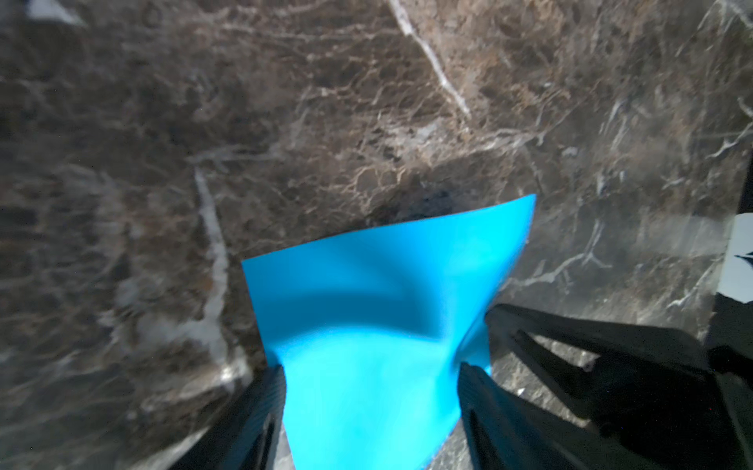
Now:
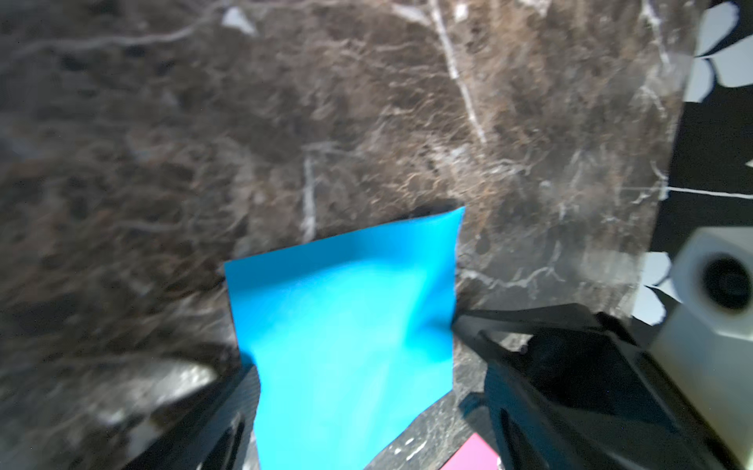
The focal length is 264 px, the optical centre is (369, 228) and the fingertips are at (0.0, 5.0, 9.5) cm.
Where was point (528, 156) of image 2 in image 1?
[539, 119]
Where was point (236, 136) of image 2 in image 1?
[85, 161]
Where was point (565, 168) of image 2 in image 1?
[599, 127]
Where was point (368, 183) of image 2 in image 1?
[296, 190]
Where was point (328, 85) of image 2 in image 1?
[210, 73]
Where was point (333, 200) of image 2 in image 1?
[248, 218]
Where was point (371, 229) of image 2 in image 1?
[310, 244]
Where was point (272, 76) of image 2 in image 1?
[121, 76]
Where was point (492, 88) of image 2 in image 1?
[471, 39]
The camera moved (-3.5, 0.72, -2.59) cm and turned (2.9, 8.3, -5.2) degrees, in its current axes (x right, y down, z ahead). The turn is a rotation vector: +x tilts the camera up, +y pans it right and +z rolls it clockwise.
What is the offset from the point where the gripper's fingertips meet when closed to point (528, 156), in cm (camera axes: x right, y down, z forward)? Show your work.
In image 1: (539, 119)
Lens distortion: small
Without the rotation = (539, 119) rotated by (-2.9, -8.3, 5.2) degrees = (494, 155)
Shift in x = 494 − 528 = -34 px
Pixels from centre = 494 − 369 = 125 px
Depth = (focal length × move right − pixels from centre × move ahead) ÷ shift = (264 × (-3.5) − 125 × (-2.59)) ÷ (-34) = (-924 − (-323.75)) ÷ (-34) = -600.25 ÷ (-34) = 17.7 cm
Right of the camera ≈ 10.7 cm
Down from the camera ≈ -4.5 cm
From the fingertips = (right, down, depth) − fingertips = (10.7, -4.5, 17.7) − (0.0, 5.0, 9.5) = (10.7, -9.5, 8.2) cm
Between the fingers? no
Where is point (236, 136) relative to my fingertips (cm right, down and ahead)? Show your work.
In image 1: (85, 161)
Lens distortion: small
Without the rotation = (85, 161) rotated by (-2.9, -8.3, 5.2) degrees = (1, 132)
Shift in x = 1 − 236 = -235 px
Pixels from centre = 1 − 369 = -368 px
Depth = (focal length × move right − pixels from centre × move ahead) ÷ shift = (264 × (-3.5) − (-368) × (-2.59)) ÷ (-235) = (-924 − 953.12) ÷ (-235) = -1877.12 ÷ (-235) = 8.0 cm
Right of the camera ≈ -4.0 cm
Down from the camera ≈ -2.6 cm
From the fingertips = (right, down, depth) − fingertips = (-4.0, -2.6, 8.0) − (0.0, 5.0, 9.5) = (-4.0, -7.6, -1.5) cm
Between the fingers? no
